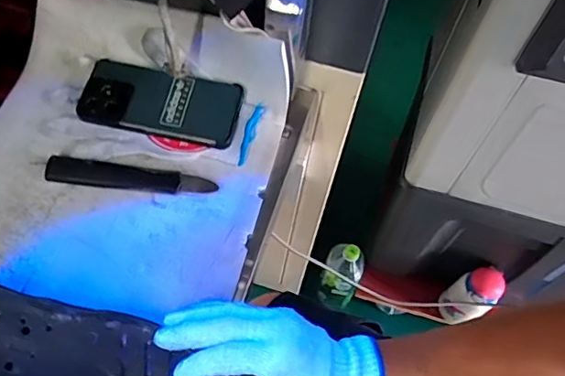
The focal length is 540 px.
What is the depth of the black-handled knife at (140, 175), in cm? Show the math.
Opposite edges: (45, 167), (216, 190)
Physical span across the line of sight ≈ 17.2 cm
Span in pixels = √((216 - 45)² + (190 - 167)²) = 173 px
Distance = focal length × physical span / span in pixels = 540 × 17.2 / 173 = 53.7 cm
